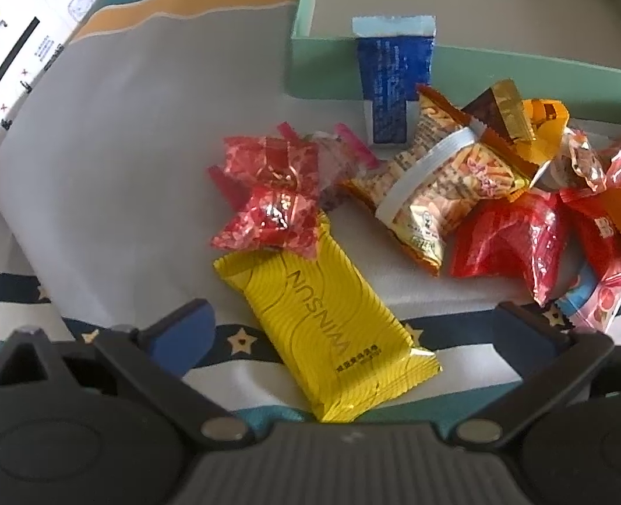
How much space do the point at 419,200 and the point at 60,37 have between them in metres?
0.43

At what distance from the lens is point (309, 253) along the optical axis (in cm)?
22.7

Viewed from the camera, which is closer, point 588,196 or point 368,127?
point 588,196

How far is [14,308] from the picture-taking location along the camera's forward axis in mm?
238

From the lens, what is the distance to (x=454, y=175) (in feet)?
0.70

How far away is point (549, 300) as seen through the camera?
0.759 ft

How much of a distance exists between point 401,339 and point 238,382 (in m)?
0.09

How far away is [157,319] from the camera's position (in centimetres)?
24.3

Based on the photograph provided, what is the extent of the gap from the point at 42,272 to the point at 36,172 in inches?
4.18

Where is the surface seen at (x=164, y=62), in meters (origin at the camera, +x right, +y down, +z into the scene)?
(-0.133, -0.163, 0.342)

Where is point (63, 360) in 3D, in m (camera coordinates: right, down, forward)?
(-0.055, 0.025, 0.084)

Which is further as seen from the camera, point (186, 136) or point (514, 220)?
point (186, 136)

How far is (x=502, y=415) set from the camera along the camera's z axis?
65 mm

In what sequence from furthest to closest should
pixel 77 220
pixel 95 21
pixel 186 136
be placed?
pixel 95 21
pixel 186 136
pixel 77 220

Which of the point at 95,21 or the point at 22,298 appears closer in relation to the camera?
the point at 22,298

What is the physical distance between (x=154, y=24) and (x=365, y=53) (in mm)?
244

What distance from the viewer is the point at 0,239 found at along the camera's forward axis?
263 millimetres

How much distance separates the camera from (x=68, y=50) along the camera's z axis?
1.218ft

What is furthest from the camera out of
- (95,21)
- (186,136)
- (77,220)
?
(95,21)

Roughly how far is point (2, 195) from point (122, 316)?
152mm

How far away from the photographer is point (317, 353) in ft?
0.69

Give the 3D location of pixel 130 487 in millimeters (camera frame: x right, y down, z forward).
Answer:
(-25, 33, 50)

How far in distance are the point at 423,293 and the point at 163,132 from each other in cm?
21.8
